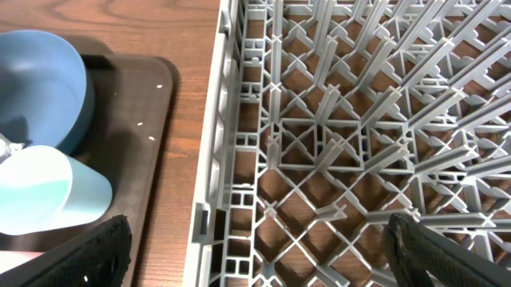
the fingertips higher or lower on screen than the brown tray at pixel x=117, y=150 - Lower
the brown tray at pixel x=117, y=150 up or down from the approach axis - Down
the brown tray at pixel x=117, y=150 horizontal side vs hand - Left
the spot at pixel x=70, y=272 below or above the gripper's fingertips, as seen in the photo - Below
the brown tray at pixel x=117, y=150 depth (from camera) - 31.8 cm
